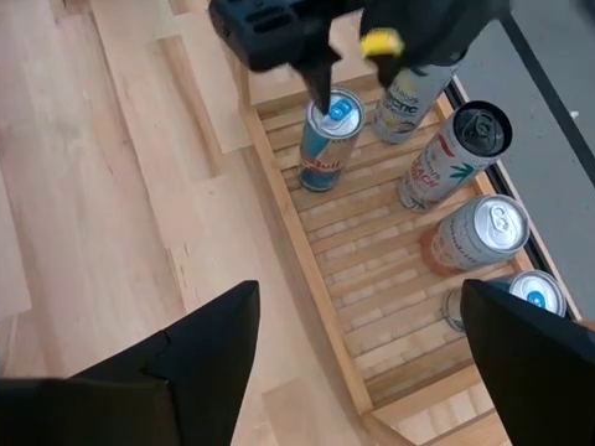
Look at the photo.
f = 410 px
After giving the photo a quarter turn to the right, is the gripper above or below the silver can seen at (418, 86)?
above
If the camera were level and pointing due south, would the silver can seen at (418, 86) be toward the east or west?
west
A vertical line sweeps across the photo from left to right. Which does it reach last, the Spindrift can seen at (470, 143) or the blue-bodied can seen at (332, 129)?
the Spindrift can
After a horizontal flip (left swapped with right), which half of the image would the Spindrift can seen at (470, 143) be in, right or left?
left
